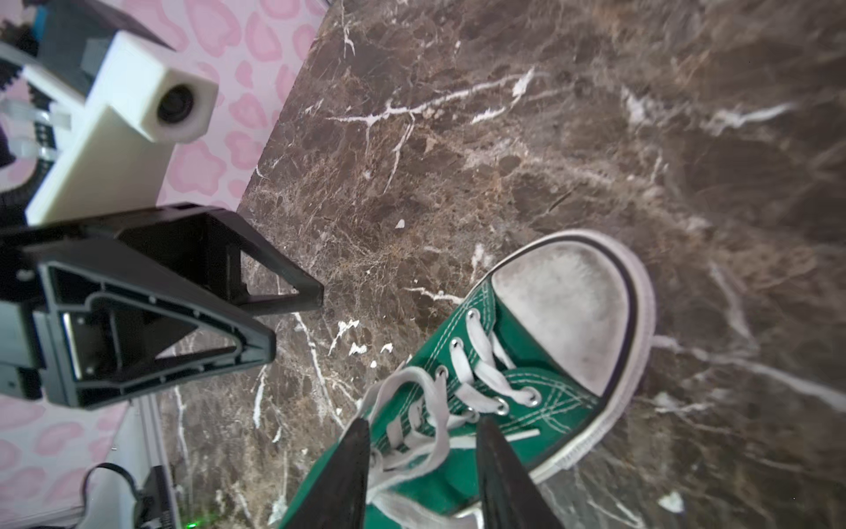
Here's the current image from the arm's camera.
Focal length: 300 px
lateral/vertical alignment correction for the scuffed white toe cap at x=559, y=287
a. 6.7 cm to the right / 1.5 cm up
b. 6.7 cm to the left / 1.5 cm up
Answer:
a
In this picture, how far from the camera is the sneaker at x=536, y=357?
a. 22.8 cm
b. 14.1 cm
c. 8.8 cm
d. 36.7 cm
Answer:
b
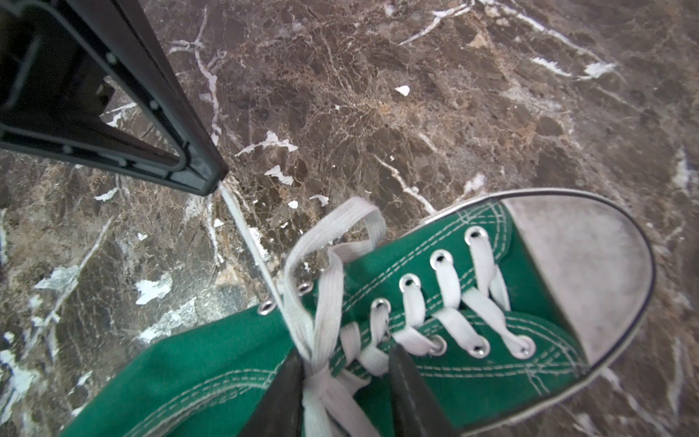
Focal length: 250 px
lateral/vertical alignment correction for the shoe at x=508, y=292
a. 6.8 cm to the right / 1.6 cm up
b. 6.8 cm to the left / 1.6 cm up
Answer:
a
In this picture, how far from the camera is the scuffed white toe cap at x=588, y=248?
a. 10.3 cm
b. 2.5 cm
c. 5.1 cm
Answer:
a
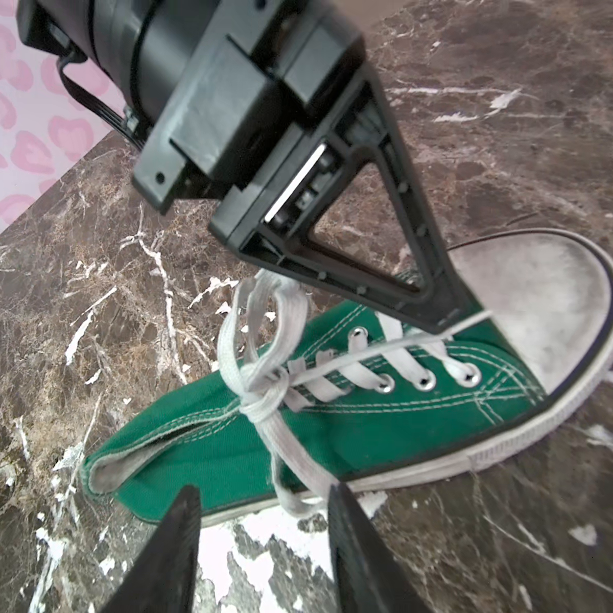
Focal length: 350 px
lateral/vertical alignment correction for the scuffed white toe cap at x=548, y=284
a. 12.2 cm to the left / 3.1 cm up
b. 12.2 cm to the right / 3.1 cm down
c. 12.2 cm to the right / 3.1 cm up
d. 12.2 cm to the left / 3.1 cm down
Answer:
c
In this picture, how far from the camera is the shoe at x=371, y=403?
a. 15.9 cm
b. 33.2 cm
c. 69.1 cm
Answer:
a
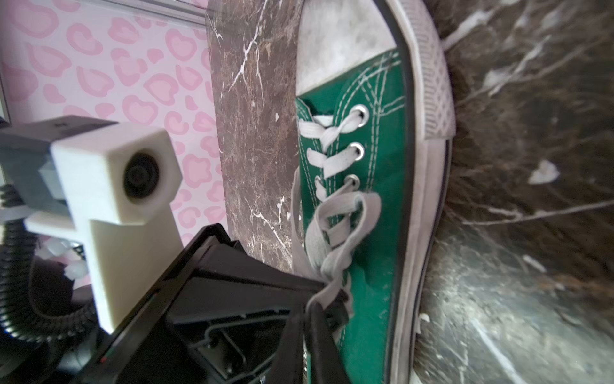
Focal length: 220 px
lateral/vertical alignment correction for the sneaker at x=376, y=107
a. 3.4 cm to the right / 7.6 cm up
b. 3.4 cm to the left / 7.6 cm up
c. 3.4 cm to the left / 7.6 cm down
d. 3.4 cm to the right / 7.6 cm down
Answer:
a
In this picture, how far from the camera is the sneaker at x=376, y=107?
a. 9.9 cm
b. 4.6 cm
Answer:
a
